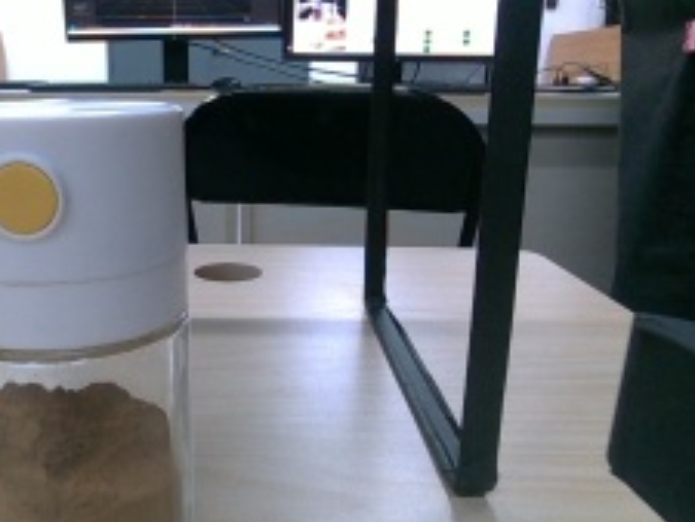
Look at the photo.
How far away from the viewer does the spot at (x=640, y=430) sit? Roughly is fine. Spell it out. Nine centimetres
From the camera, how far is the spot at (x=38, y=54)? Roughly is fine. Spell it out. Four hundred twenty-two centimetres
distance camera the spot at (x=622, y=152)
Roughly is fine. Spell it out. One hundred forty centimetres
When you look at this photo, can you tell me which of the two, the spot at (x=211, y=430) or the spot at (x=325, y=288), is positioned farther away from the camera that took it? The spot at (x=325, y=288)
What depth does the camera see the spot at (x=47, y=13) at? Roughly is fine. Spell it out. Four hundred seventeen centimetres
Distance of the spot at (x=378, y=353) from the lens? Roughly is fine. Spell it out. Thirty-five centimetres
